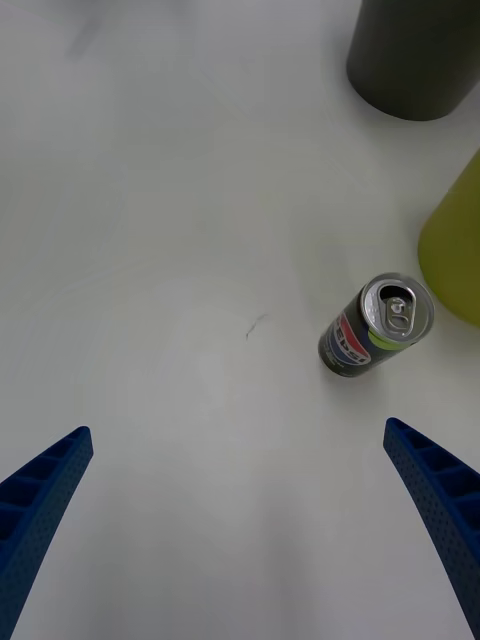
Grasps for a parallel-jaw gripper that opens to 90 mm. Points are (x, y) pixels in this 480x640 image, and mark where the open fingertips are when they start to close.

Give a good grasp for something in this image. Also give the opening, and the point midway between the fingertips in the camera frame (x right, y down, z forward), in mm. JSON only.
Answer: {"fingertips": [[345, 283], [410, 363]], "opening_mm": 74, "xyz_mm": [104, 0, 290]}

